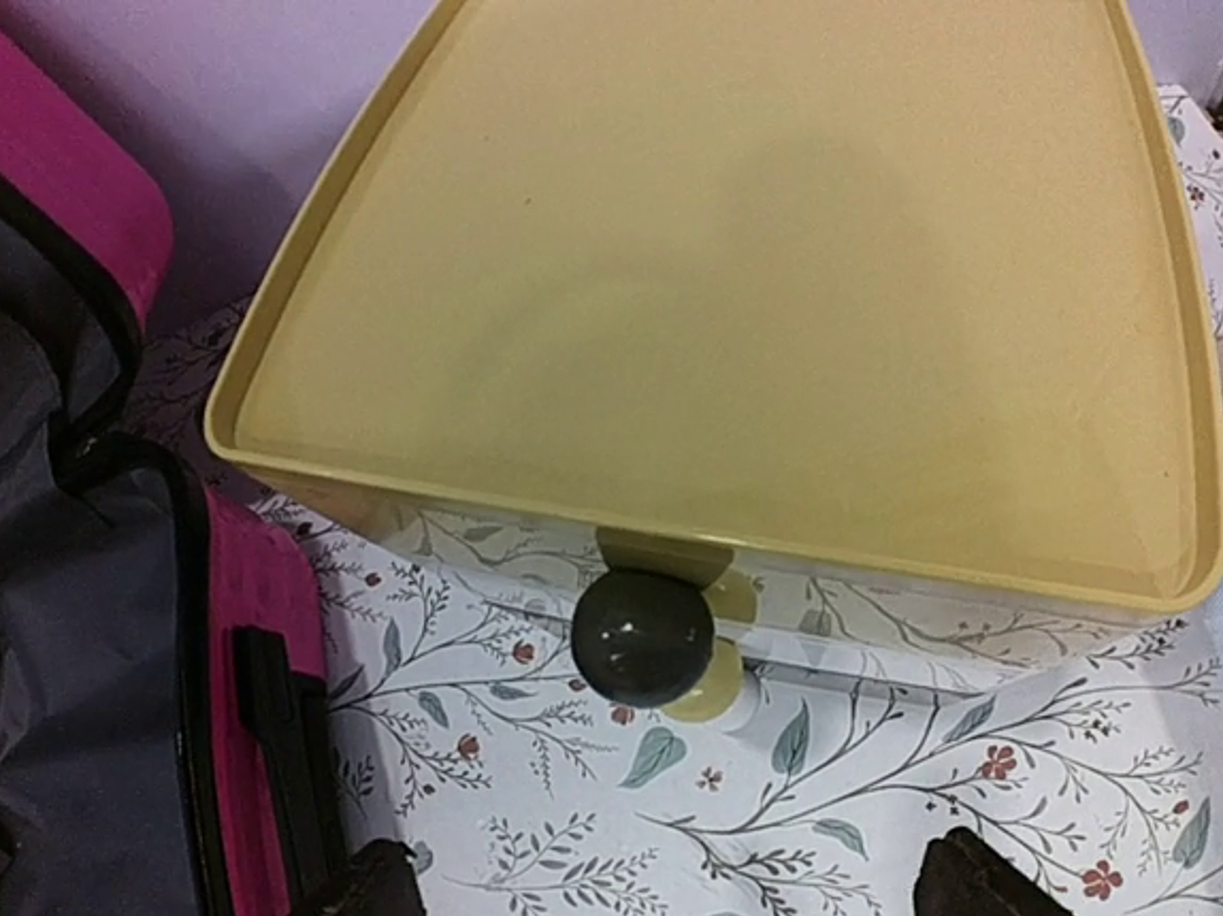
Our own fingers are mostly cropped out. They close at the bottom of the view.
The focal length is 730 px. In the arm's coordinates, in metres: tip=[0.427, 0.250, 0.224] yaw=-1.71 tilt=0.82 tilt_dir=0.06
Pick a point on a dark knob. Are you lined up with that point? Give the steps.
Dark knob: pixel (640, 627)
Where the gripper would land if lowered straight down: (774, 803)
Offset right in the picture: about -0.010 m
Offset up in the picture: about 0.042 m
Picture right, in the arm's axes = (cos(yaw), sin(yaw)) = (cos(-1.71), sin(-1.71)) = (-0.139, -0.990)
Picture up, in the arm's axes = (-sin(yaw), cos(yaw)) = (0.990, -0.139)
Move = offset right * picture right + offset up * picture up = -0.010 * (-0.139, -0.990) + 0.042 * (0.990, -0.139) = (0.043, 0.004) m
New position = tip + move = (0.427, 0.250) + (0.043, 0.004) = (0.470, 0.254) m
Distance to move = sqrt(0.043^2 + 0.004^2) = 0.043 m
Lined up (within 0.02 m)? 0.043 >= 0.02, so no
